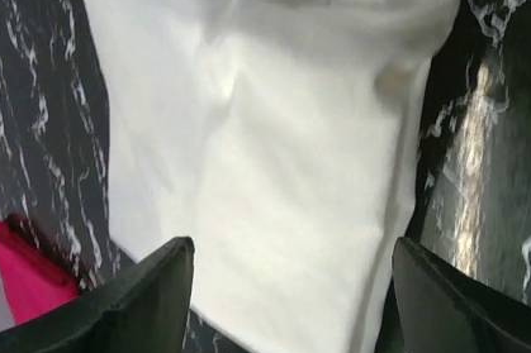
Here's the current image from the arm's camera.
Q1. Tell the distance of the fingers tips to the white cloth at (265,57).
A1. I'd put it at 90 mm.

